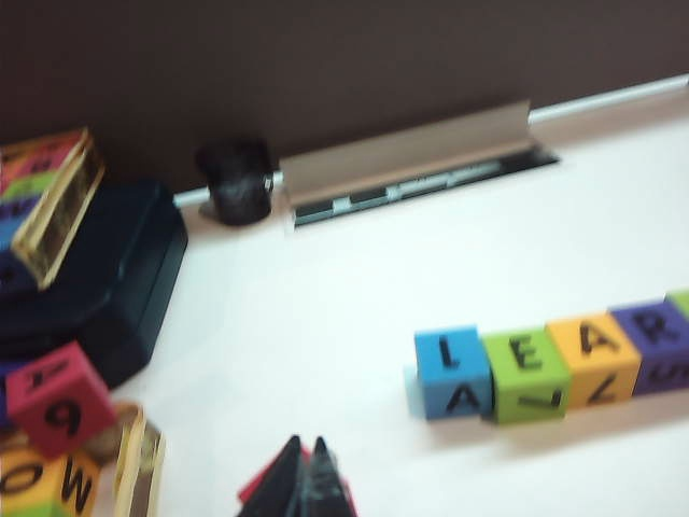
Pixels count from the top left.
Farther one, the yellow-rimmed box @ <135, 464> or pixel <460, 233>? pixel <460, 233>
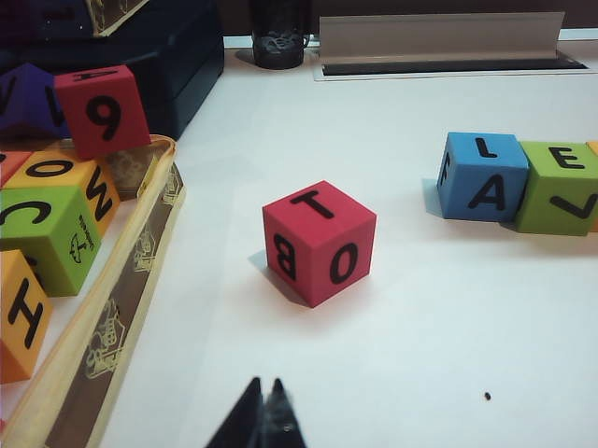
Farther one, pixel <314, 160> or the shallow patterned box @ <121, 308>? pixel <314, 160>
